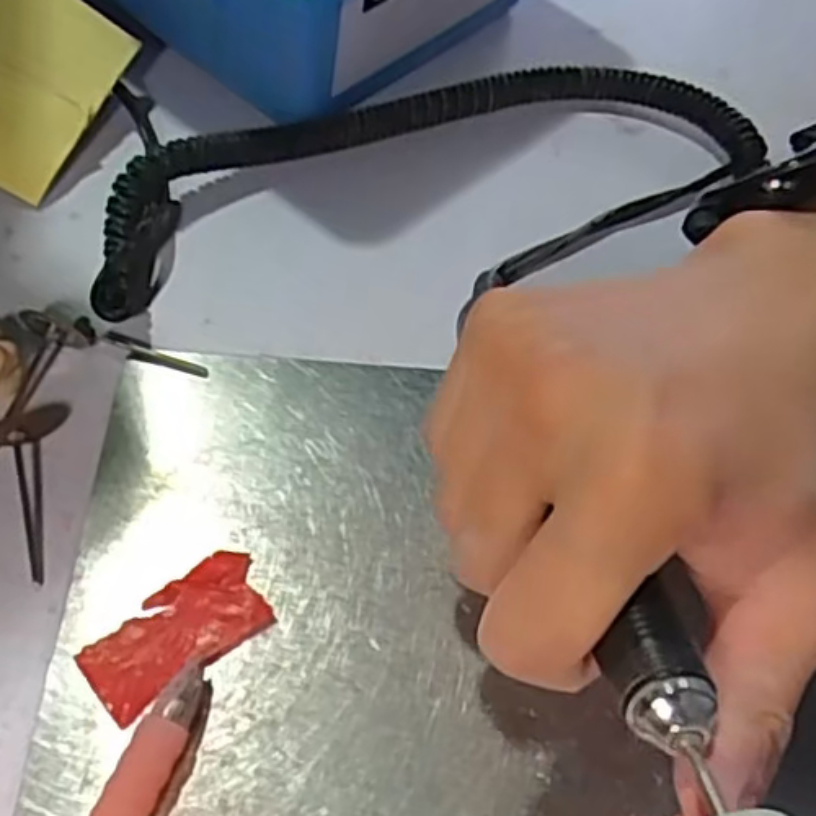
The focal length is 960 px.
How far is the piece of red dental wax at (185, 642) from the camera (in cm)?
24.1
